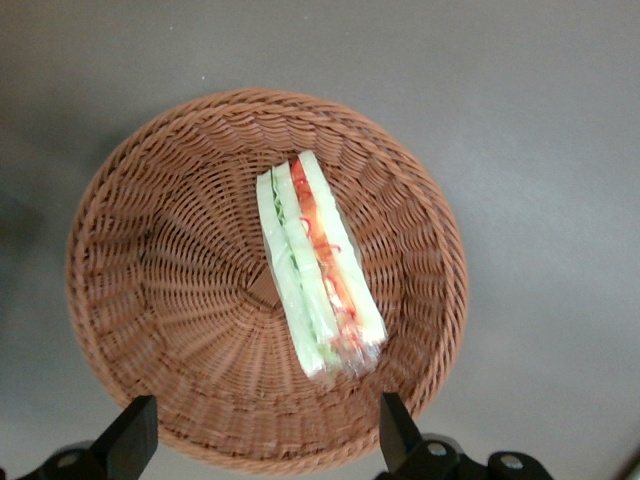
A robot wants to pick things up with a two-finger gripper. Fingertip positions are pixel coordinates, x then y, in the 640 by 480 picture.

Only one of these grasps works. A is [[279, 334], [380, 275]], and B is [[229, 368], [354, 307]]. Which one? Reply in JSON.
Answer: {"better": "A", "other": "finger_hits_object"}

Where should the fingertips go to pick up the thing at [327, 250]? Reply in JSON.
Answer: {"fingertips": [[268, 335], [388, 268]]}

